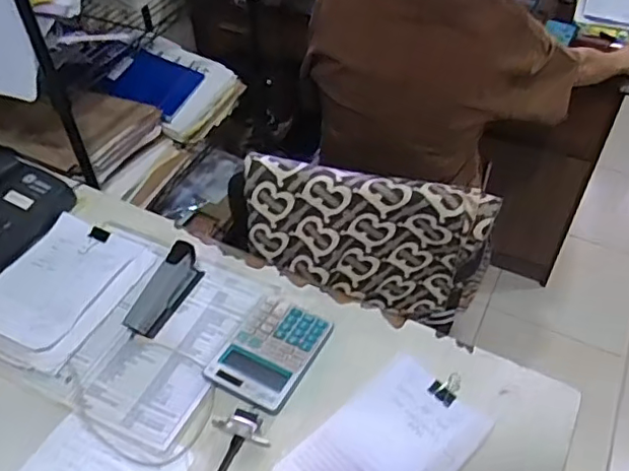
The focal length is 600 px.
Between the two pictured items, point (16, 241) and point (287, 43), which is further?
point (287, 43)

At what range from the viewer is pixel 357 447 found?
0.678m

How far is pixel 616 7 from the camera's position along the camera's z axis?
1.404 m

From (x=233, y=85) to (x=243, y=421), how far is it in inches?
35.31

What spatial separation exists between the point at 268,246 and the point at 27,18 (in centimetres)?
46.0

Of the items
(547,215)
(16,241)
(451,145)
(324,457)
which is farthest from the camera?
(547,215)

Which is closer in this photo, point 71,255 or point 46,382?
point 46,382

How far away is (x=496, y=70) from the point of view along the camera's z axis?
36.32 inches

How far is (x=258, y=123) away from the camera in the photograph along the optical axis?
1646 mm

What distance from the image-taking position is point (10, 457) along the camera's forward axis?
0.712 metres

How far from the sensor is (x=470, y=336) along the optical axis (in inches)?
67.36

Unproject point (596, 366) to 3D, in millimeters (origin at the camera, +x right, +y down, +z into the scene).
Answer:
(786, 366, 1643)

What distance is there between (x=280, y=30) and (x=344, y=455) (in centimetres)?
121.5

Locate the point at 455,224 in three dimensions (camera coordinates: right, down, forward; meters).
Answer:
(0.191, -0.015, 0.804)

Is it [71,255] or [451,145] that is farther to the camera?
[451,145]

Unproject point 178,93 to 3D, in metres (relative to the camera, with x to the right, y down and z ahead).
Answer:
(-0.317, -0.330, 1.401)

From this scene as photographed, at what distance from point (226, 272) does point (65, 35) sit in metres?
0.542

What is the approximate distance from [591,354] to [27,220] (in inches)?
57.33

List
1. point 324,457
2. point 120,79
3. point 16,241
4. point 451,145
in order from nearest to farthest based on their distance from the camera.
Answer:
point 324,457, point 16,241, point 451,145, point 120,79

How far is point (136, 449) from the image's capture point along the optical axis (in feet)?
2.288

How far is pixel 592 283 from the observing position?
69.34 inches

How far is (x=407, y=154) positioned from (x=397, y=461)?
0.562 m

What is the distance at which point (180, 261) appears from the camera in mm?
811
